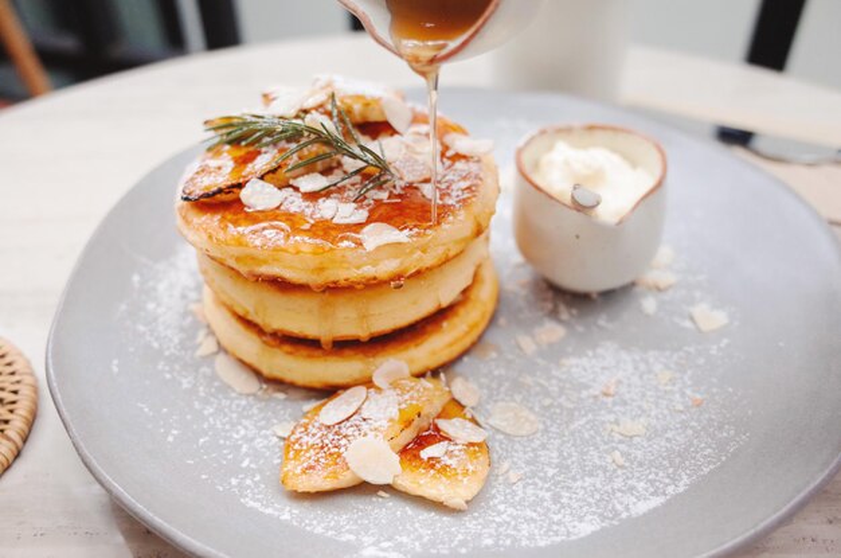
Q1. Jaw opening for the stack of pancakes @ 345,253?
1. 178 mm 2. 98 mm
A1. 2

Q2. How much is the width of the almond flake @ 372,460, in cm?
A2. 1.3 cm.

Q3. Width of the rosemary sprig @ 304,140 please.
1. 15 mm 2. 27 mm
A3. 2

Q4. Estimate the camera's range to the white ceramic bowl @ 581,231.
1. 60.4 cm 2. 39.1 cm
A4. 2

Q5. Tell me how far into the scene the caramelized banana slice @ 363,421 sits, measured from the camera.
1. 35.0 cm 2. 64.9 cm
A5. 1

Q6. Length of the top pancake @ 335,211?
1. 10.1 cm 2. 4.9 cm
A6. 1

